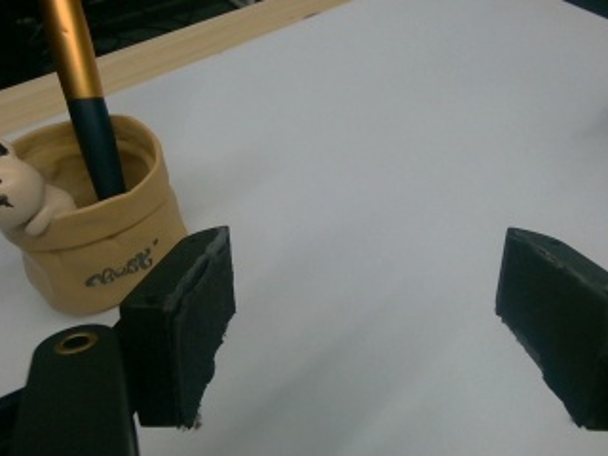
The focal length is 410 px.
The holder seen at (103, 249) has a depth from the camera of 20 cm.
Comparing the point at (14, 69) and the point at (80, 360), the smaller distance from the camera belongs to the point at (80, 360).
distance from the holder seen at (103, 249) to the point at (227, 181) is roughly 12 cm
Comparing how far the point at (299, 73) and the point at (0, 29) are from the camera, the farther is the point at (0, 29).
